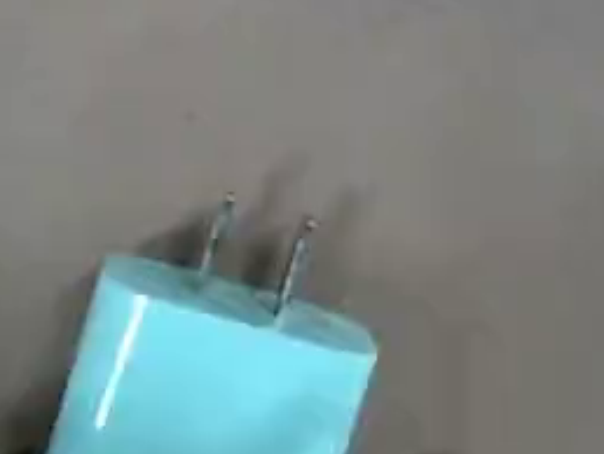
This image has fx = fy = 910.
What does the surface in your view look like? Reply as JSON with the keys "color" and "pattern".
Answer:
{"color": "grayish brown", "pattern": "plain"}
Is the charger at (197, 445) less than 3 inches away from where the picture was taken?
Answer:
no
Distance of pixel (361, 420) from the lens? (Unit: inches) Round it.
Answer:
around 6 inches
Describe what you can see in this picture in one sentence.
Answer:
A glossy, pale turquoise plug-in adapter with two metal prongs lies on a plain grayish-brown surface, partly cut off by the bottom edge of the picture.
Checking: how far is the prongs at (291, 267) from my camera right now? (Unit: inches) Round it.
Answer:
around 6 inches
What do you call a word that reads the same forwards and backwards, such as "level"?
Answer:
A word that reads the same in both directions is called a palindrome.
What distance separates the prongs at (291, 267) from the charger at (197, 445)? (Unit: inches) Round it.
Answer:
around 1 inch
